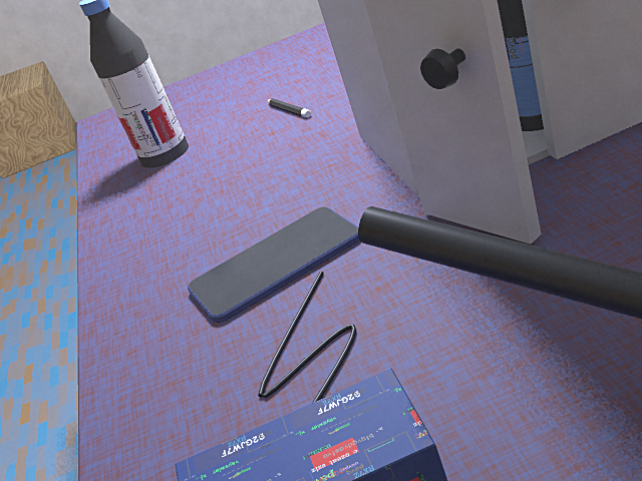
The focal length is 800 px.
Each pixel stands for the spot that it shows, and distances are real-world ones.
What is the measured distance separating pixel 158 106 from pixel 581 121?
1.575ft

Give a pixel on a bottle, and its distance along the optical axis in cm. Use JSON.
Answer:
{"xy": [133, 87], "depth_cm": 90.7}

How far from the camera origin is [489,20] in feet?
1.712

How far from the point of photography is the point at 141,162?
97.0cm

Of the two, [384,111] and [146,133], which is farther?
[146,133]

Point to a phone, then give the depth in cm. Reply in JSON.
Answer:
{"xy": [272, 264], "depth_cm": 69.4}

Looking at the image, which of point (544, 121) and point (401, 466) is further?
point (544, 121)

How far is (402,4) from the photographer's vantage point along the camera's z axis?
56.7 centimetres

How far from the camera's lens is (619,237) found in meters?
0.595

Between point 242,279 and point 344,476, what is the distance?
311 millimetres

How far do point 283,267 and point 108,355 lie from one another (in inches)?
6.44

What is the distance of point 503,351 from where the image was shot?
0.536m

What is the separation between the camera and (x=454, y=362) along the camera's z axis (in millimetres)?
541

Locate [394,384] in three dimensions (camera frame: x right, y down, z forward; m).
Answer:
(0.041, 0.079, 0.442)

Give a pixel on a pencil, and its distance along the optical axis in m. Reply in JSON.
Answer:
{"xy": [290, 107], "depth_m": 0.963}

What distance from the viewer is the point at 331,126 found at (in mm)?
905

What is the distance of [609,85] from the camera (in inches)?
26.90

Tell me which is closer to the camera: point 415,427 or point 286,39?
point 415,427

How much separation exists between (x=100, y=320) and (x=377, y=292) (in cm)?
26.0

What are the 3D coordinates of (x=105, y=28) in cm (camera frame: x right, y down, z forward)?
(-23.7, -23.4, 88.2)
